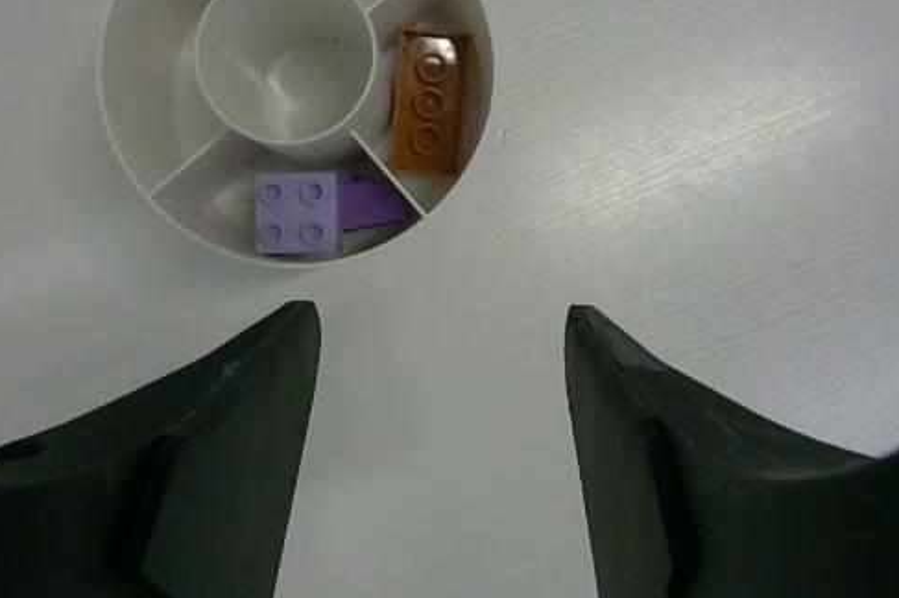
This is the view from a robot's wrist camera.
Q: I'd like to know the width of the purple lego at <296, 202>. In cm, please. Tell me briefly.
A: The purple lego at <296, 202> has a width of 3.1 cm.
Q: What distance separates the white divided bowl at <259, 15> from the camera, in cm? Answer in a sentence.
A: The white divided bowl at <259, 15> is at a depth of 27.4 cm.
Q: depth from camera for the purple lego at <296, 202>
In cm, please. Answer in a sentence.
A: The purple lego at <296, 202> has a depth from the camera of 28.1 cm.
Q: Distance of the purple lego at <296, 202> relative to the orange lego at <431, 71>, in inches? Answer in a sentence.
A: The straight-line distance between the orange lego at <431, 71> and the purple lego at <296, 202> is 3.4 in.
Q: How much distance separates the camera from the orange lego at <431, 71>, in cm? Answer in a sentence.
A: The range from the camera to the orange lego at <431, 71> is 31.6 cm.
